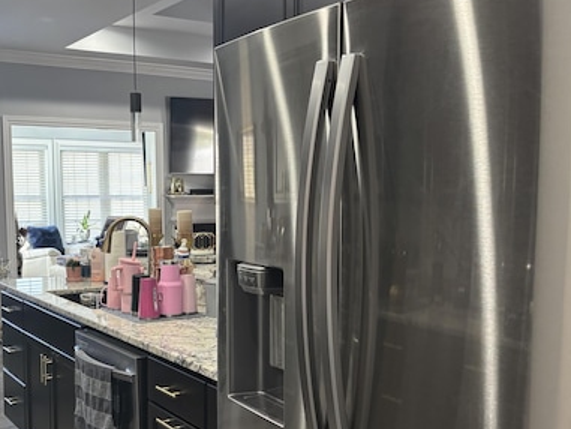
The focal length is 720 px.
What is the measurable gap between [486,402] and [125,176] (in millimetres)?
10613

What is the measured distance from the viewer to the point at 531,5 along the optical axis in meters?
1.11

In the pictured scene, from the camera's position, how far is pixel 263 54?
1647mm

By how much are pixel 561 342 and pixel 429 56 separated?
0.51 metres

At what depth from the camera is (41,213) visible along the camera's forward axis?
1072 cm

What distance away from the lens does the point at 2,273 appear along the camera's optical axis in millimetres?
6709

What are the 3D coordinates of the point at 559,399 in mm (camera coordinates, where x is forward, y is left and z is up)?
(1081, -401, -272)

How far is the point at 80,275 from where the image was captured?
3935 mm

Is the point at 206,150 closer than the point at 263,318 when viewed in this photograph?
No

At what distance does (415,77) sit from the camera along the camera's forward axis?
1.28m

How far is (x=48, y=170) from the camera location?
426 inches

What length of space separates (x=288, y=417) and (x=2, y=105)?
606cm

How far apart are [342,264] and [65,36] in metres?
5.37

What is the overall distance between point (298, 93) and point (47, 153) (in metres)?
9.98

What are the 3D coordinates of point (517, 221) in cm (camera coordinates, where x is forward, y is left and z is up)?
(113, -35, -1)

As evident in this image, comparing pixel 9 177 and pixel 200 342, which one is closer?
pixel 200 342

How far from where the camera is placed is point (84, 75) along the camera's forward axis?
24.0 ft

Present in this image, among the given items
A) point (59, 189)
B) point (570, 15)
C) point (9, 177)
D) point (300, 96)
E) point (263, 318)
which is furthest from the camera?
point (59, 189)

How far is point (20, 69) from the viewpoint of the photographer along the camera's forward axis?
689 centimetres

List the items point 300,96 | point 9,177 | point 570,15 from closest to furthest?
point 570,15, point 300,96, point 9,177

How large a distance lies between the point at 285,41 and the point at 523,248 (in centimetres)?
71

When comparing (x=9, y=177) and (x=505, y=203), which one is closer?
(x=505, y=203)

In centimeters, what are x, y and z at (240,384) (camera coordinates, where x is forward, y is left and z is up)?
(185, 12, -44)
